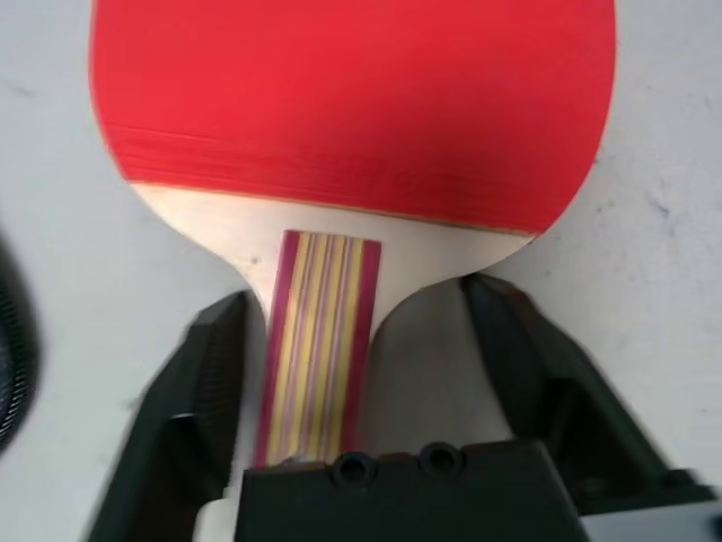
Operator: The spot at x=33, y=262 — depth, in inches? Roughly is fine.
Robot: 5 in
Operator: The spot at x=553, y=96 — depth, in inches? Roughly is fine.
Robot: 5 in
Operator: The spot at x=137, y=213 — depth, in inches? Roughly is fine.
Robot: 5 in
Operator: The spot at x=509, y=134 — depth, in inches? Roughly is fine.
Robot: 5 in
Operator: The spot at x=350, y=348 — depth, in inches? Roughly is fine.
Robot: 5 in
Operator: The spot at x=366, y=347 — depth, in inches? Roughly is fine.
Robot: 5 in
